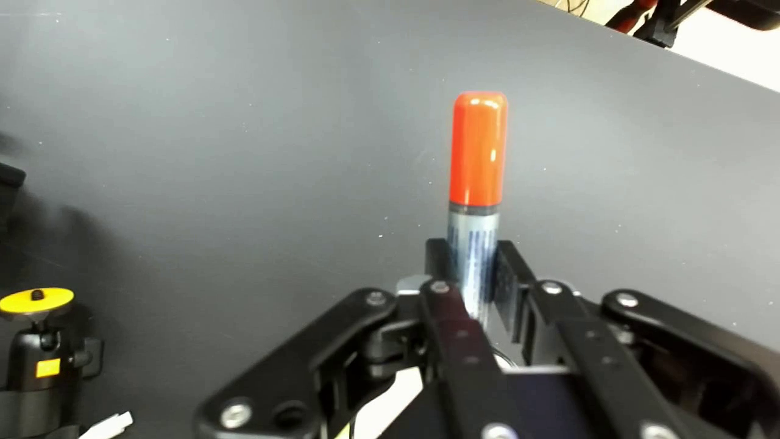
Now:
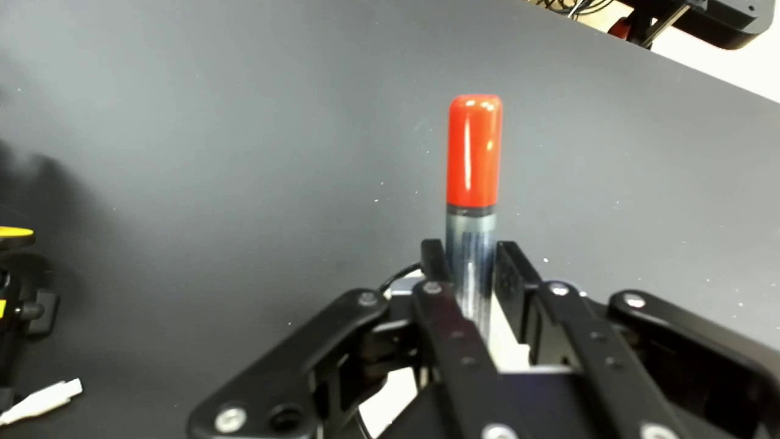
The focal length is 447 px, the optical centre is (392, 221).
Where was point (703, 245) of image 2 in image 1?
[705, 264]
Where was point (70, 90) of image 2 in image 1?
[86, 139]
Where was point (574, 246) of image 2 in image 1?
[575, 271]
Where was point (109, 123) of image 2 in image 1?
[126, 171]
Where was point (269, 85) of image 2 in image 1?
[274, 120]
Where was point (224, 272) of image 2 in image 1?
[244, 312]
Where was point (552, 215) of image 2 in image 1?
[554, 241]
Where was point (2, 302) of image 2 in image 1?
[57, 361]
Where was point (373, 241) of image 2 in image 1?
[379, 275]
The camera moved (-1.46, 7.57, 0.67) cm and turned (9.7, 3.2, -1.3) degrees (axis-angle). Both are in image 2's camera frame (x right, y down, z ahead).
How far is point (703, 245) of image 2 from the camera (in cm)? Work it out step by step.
Same point in image 1: (705, 264)
Lens distortion: small
Corrected for the turn = (705, 264) rotated by (-9.7, -3.2, 1.3) degrees = (676, 346)
Disparity in y = 346 - 245 = 101 px
Pixels from centre = 346 - 221 = 125 px
Depth = (focal length * move down - pixels from centre * move ahead) / disparity = (447 * 7.57 - 125 * 0.67) / 101 = (3383.79 - 83.75) / 101 = 3300.04 / 101 = 32.7 cm
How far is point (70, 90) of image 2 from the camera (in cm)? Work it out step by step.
Same point in image 1: (86, 139)
Lens distortion: small
Corrected for the turn = (86, 139) rotated by (-9.7, -3.2, 1.3) degrees = (55, 207)
Disparity in y = 207 - 90 = 117 px
Pixels from centre = 207 - 221 = -14 px
Depth = (focal length * move down - pixels from centre * move ahead) / disparity = (447 * 7.57 - (-14) * 0.67) / 117 = (3383.79 - (-9.38)) / 117 = 3393.17 / 117 = 29.0 cm
